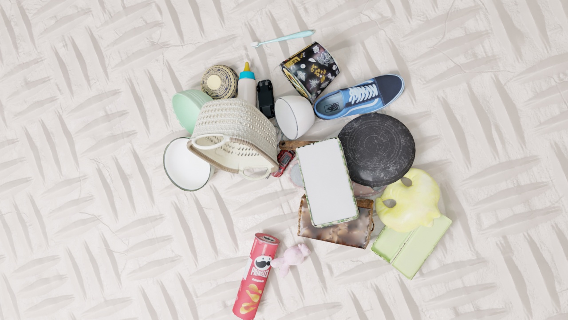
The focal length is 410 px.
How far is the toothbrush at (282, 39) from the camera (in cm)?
111.5
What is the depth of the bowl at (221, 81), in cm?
113.3
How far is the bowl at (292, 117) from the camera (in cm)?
105.7
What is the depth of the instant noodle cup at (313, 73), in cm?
104.9
